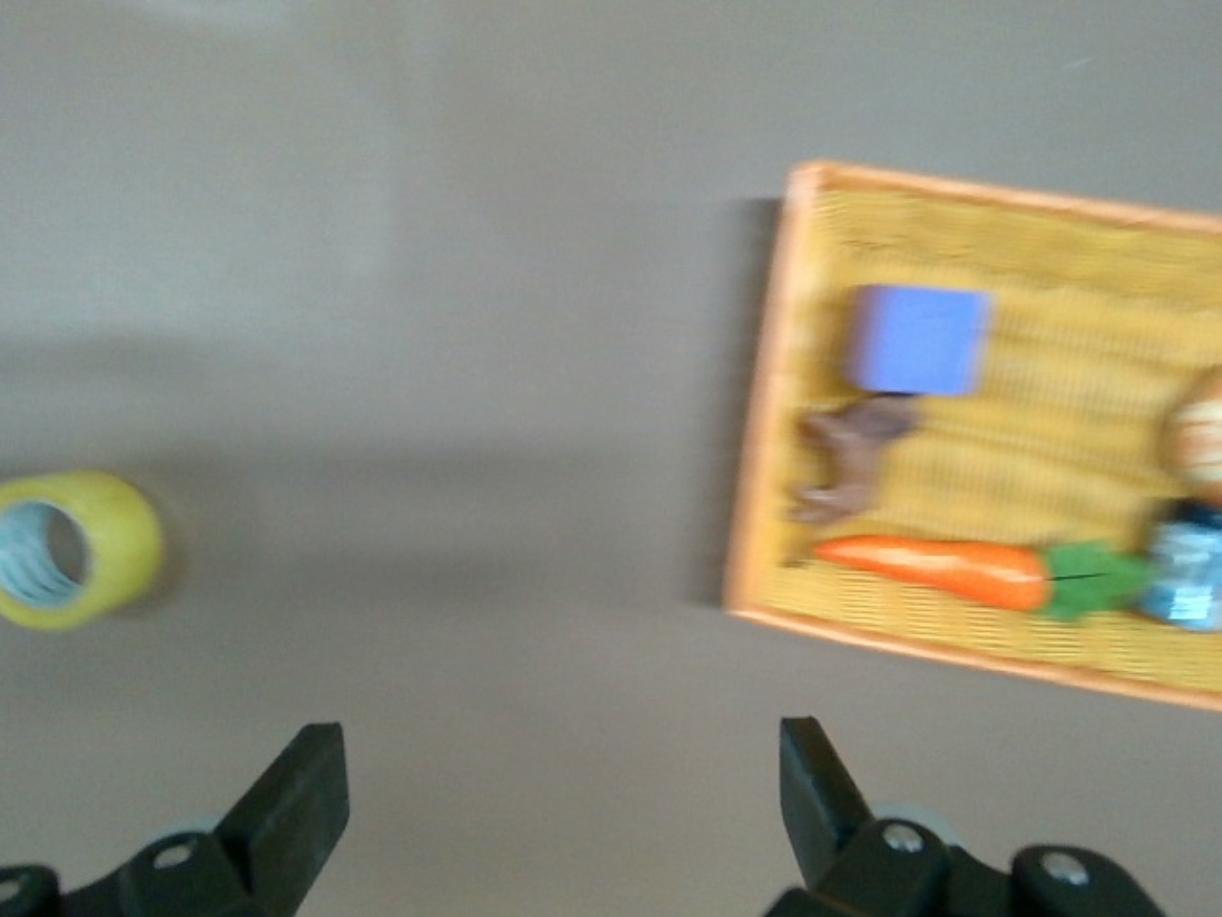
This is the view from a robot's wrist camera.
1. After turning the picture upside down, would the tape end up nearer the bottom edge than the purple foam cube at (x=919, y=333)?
No.
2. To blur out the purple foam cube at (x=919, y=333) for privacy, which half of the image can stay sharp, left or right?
Left.
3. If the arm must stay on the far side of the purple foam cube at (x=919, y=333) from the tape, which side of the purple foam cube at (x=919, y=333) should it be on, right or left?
Right.
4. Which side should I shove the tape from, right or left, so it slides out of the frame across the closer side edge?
Right.
